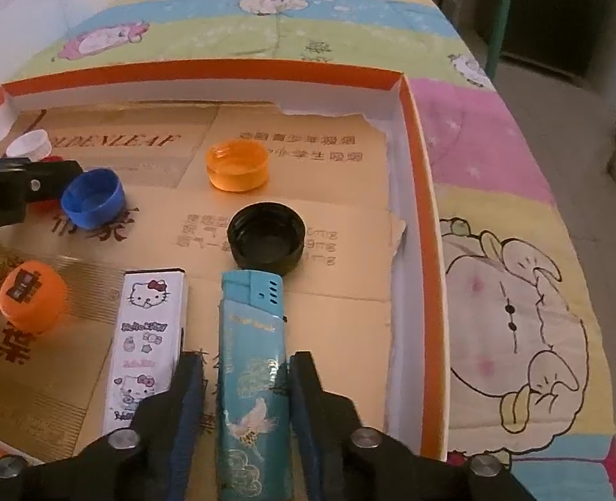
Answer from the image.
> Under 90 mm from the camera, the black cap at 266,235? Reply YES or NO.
NO.
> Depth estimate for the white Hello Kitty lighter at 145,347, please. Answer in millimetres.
The depth is 120 mm.
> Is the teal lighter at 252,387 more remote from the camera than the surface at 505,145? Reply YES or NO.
NO.
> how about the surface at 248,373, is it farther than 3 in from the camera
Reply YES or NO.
YES.
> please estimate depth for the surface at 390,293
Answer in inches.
6.0 in.
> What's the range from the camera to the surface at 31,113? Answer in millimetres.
Its depth is about 242 mm.
